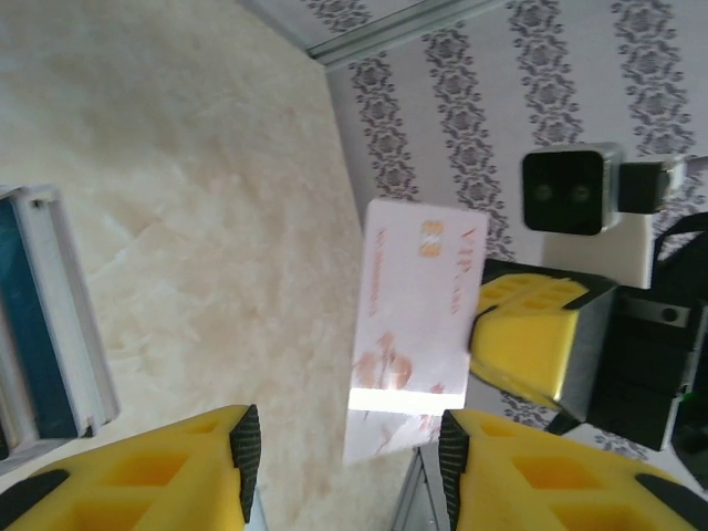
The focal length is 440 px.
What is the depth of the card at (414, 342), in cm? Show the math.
Actual size ≈ 8.4 cm
Edges: (405, 447), (428, 205)
Apparent size = √((428 - 405)² + (447 - 205)²) = 243 px
Depth = focal length · actual size / apparent size = 440 · 8.4 / 243 = 15.2 cm
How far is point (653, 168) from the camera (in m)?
0.188
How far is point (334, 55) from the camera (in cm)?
75.7
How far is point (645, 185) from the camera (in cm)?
19.0
